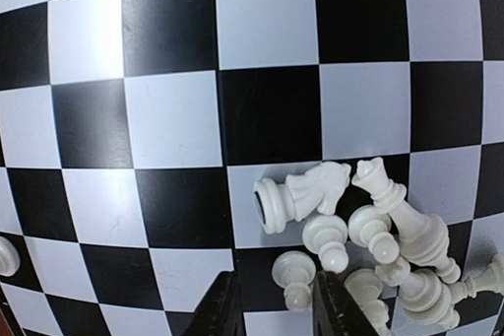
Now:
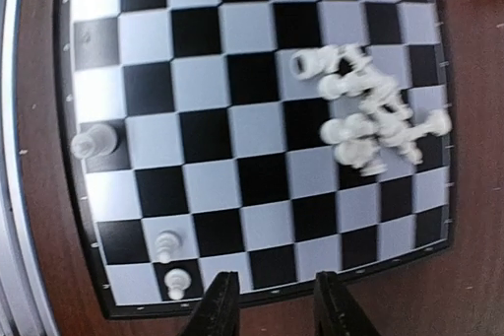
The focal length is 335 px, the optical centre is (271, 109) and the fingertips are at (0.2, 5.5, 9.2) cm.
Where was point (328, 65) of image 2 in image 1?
[317, 205]
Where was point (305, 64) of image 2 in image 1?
[265, 213]
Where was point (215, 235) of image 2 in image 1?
out of view
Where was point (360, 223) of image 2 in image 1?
out of view
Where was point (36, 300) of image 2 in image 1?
out of view
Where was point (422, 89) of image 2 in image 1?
[490, 218]
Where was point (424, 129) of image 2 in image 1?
[473, 288]
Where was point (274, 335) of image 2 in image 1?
out of view
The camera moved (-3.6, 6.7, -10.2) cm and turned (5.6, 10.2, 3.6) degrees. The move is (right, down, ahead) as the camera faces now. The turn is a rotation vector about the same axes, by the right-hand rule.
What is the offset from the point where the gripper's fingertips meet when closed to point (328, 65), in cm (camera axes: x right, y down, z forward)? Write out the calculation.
Match in image 1: (317, 205)
Lens distortion: small
Corrected for the turn = (317, 205) rotated by (-5.6, -10.2, -3.6) degrees = (265, 239)
Disparity in y = 239 - 65 = 174 px
Pixels from centre = 239 - 109 = 130 px
Depth = (focal length × move down - pixels from centre × move ahead) / disparity = (335 × 6.7 - 130 × (-10.2)) / 174 = (2244.5 - (-1326)) / 174 = 3570.5 / 174 = 20.5 cm
Right of the camera = (x - centre x) × depth / focal length = (328 - 271) × 20.5 / 335 = 3.5 cm
Down from the camera = (y - centre y) × depth / focal length = (65 - 109) × 20.5 / 335 = -2.7 cm
Offset = (right, down, depth) - fingertips = (3.5, -2.7, 20.5) - (0.2, 5.5, 9.2) = (3.3, -8.2, 11.3) cm
Would the fingertips close on that exact spot? no
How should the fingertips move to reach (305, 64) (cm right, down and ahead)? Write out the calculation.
Match in image 1: (265, 213)
Lens distortion: small
Corrected for the turn = (265, 213) rotated by (-5.6, -10.2, -3.6) degrees = (211, 255)
Disparity in y = 255 - 64 = 191 px
Pixels from centre = 255 - 109 = 146 px
Depth = (focal length × move down - pixels from centre × move ahead) / disparity = (335 × 6.7 - 146 × (-10.2)) / 191 = (2244.5 - (-1489.2)) / 191 = 3733.7 / 191 = 19.5 cm
Right of the camera = (x - centre x) × depth / focal length = (305 - 271) × 19.5 / 335 = 2.0 cm
Down from the camera = (y - centre y) × depth / focal length = (64 - 109) × 19.5 / 335 = -2.6 cm
Offset = (right, down, depth) - fingertips = (2.0, -2.6, 19.5) - (0.2, 5.5, 9.2) = (1.8, -8.1, 10.3) cm
Would the fingertips close on that exact spot? no
